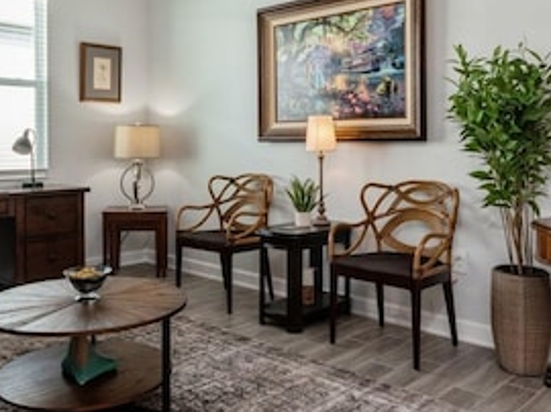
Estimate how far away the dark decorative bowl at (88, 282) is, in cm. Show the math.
Edges: (63, 273), (112, 273)
True size ≈ 21.3 cm
Size in pixels = 112 − 63 = 49 px
Focal length ≈ 580 px
Depth = focal length × true size ÷ size in pixels = 580 × 21.3 ÷ 49 = 252.1 cm
